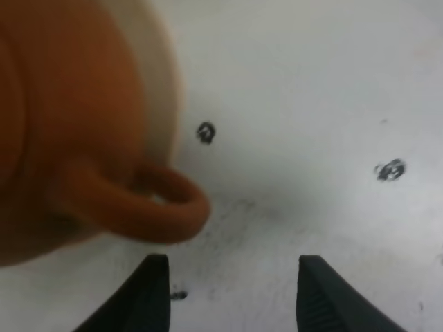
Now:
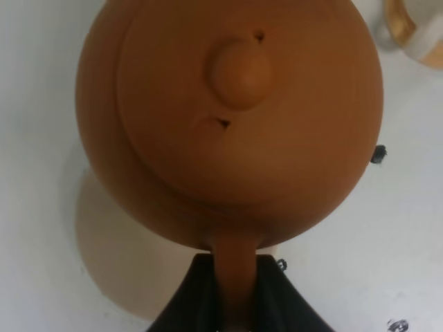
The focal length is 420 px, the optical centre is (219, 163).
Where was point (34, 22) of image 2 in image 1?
out of view
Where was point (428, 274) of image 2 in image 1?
[405, 68]
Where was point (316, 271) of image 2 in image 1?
[244, 119]
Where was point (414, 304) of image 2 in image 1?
[395, 120]
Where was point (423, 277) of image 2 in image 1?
[399, 76]
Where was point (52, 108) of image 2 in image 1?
out of view
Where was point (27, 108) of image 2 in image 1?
out of view
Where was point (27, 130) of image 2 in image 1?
out of view
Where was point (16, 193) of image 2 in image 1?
out of view
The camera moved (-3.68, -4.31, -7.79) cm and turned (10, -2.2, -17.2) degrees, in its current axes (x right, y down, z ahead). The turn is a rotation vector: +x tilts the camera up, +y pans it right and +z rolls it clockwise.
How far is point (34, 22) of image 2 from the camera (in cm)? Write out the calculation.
Match in image 1: out of view, so can't triangulate
Depth by eye ≈ 25.8 cm
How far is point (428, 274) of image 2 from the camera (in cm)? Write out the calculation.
Match in image 1: (405, 68)
Lens distortion: small
Without the rotation = (405, 68) rotated by (-10, 2.2, 17.2) degrees = (431, 202)
Parallax in y = 202 − 274 = -72 px
Pixels from centre = 202 − 163 = 39 px
Depth = (focal length × move down − pixels from centre × move ahead) / parallax = (420 × (-4.31) − 39 × (-7.79)) / (-72) = (-1810.2 − (-303.81)) / (-72) = -1506.39 / (-72) = 20.9 cm
